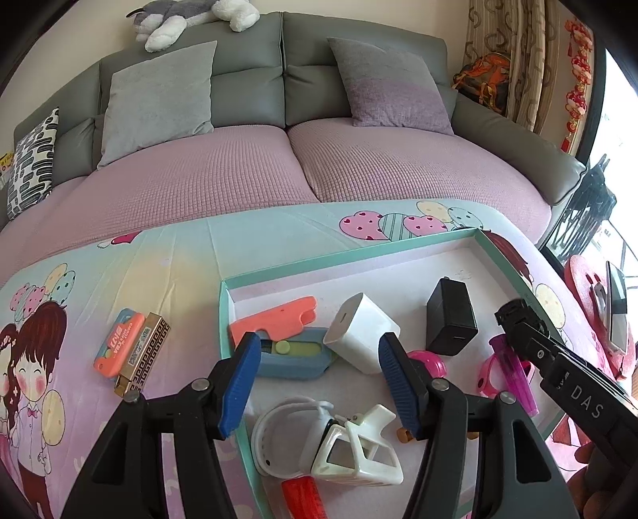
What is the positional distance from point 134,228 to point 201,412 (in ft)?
1.233

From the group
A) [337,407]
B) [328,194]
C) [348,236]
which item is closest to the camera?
[337,407]

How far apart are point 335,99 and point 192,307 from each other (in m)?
0.802

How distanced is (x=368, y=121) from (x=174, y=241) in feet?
2.088

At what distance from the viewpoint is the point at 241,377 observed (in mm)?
86

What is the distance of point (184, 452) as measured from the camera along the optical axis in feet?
0.148

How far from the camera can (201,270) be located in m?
0.235

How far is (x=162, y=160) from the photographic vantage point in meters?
0.443

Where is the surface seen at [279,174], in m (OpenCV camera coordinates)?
(-0.070, -0.182, 0.415)

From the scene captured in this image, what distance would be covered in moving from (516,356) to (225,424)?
0.209 meters

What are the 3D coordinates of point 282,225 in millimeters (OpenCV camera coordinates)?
(-43, -59, 288)

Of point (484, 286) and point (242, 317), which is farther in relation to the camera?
point (484, 286)

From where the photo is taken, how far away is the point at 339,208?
31.8cm

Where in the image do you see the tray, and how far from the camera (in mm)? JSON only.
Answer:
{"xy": [229, 304], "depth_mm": 195}

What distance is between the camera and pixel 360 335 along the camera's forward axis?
0.497ft

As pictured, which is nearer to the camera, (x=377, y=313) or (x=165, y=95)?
(x=377, y=313)

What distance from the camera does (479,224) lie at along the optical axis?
0.307m

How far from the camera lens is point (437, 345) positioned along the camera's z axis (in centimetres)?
17.2
